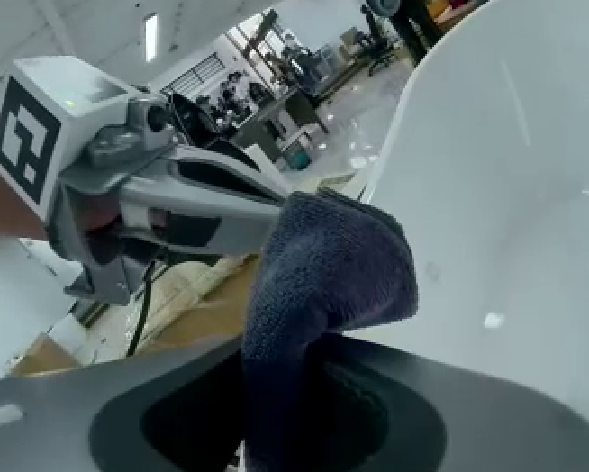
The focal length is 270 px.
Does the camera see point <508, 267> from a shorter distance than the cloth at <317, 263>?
no
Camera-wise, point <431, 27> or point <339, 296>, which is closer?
point <339, 296>
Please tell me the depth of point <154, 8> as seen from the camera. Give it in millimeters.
2673 millimeters
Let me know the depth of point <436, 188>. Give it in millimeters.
643 millimeters
